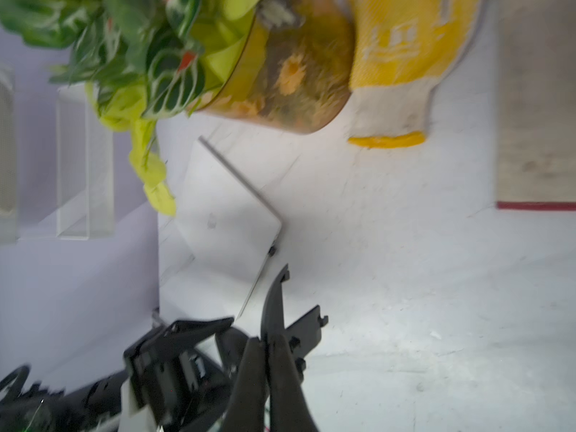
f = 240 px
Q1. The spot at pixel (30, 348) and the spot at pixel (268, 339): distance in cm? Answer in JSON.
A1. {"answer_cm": 78.2}

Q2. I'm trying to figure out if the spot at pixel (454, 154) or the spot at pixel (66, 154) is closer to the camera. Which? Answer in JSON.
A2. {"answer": "spot at pixel (454, 154)"}

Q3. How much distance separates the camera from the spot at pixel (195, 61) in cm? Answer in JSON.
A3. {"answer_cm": 16.5}

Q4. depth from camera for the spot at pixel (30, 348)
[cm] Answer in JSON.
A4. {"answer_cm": 52.2}

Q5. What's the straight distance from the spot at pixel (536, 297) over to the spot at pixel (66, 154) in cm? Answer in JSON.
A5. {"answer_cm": 82.9}

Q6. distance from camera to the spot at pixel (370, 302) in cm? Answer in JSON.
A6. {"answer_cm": 29.1}

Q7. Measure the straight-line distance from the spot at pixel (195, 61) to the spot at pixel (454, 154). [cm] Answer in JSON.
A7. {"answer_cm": 23.4}

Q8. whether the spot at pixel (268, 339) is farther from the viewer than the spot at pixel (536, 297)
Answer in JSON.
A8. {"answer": false}

